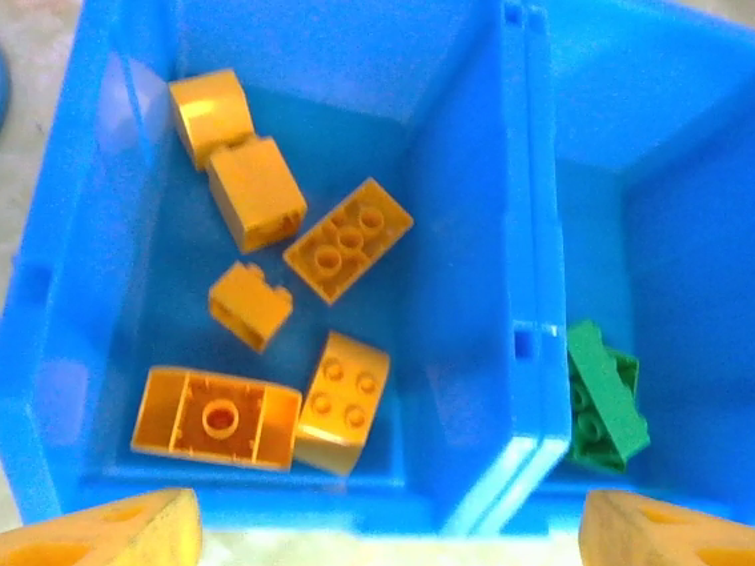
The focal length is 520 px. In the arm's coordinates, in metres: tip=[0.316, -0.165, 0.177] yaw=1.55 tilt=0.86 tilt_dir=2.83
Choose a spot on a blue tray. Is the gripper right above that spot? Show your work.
Blue tray: at (477, 200)
Going straight down, the gripper lands at: (291, 482)
Gap right in the image ≈ 0.060 m
Gap up in the image ≈ 0.109 m
Image right, in the arm's axes = (cos(yaw), sin(yaw)) = (cos(1.55), sin(1.55)) = (0.021, 1.000)
Image up, in the arm's axes = (-sin(yaw), cos(yaw)) = (-1.000, 0.021)
Move = gap right × image right + gap up × image up = 0.060 × (0.021, 1.000) + 0.109 × (-1.000, 0.021) = (-0.108, 0.062) m
Target = tip + move = (0.316, -0.165) + (-0.108, 0.062) = (0.208, -0.103) m
Distance to move = √((-0.108)² + 0.062²) = 0.125 m
Lined up (within 0.02 m)? 0.125 ≥ 0.02, so no
